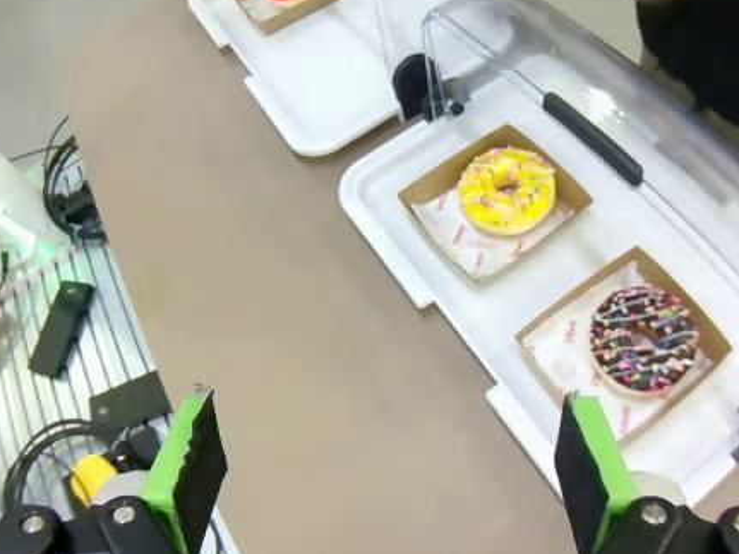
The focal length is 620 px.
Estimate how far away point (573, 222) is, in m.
0.572
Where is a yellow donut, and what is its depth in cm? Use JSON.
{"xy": [506, 187], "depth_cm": 58.5}
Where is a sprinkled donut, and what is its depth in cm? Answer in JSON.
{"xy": [643, 337], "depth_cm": 46.9}
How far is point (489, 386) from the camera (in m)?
0.522
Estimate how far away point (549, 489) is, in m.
0.463
